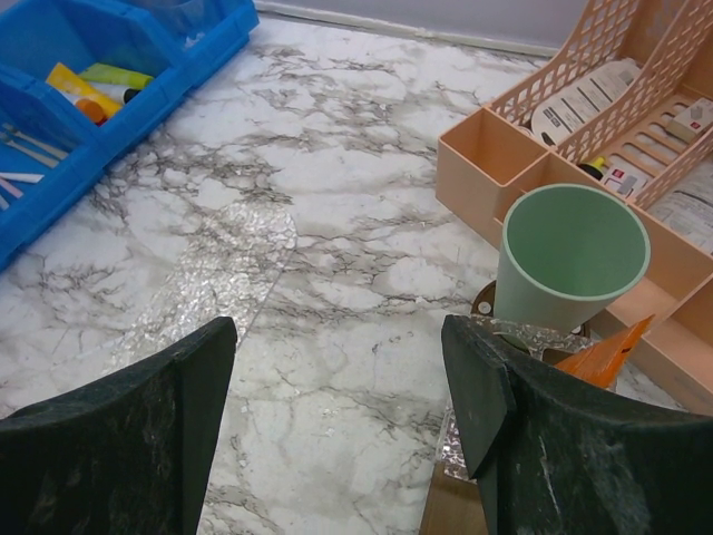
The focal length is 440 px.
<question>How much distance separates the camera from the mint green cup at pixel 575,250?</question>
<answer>From the lens, the mint green cup at pixel 575,250 is about 33.0 cm away.</answer>
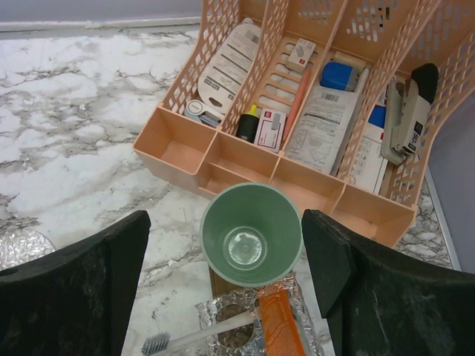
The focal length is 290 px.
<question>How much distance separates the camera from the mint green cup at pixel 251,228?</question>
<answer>From the lens, the mint green cup at pixel 251,228 is about 36.7 cm away.</answer>
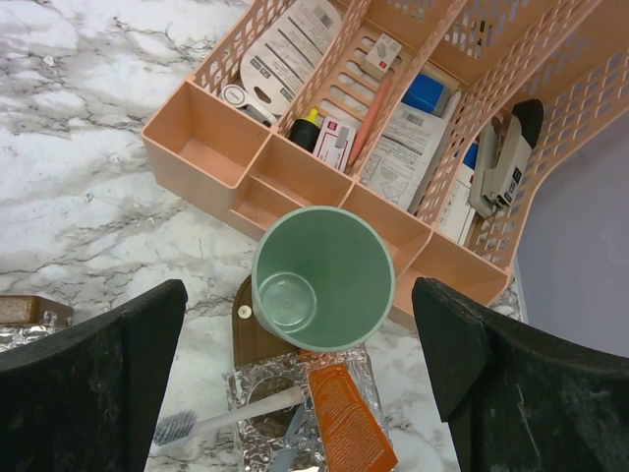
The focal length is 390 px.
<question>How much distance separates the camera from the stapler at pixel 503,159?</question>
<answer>From the lens, the stapler at pixel 503,159 is about 41.2 cm away.</answer>
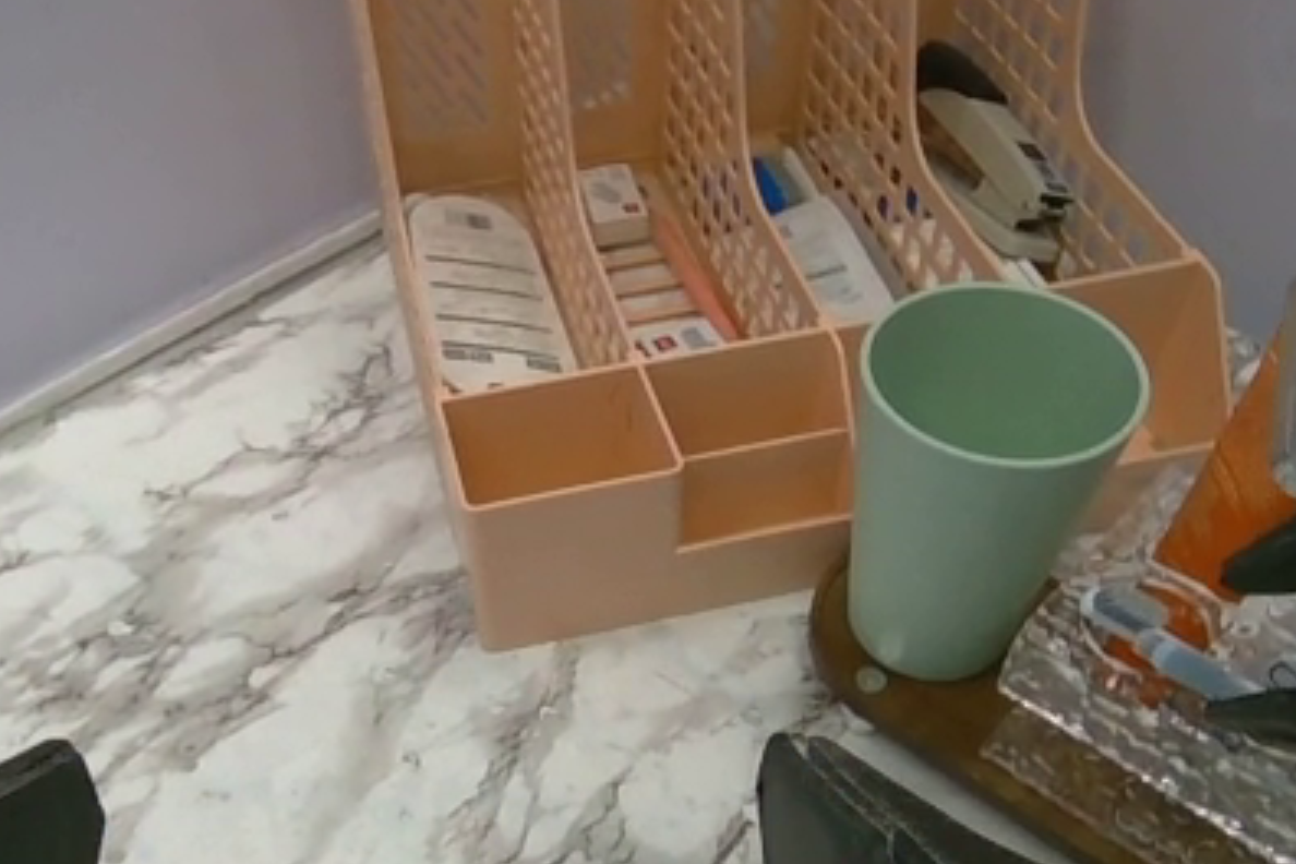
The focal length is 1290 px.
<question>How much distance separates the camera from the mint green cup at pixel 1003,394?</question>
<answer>From the lens, the mint green cup at pixel 1003,394 is about 44.6 cm away.</answer>
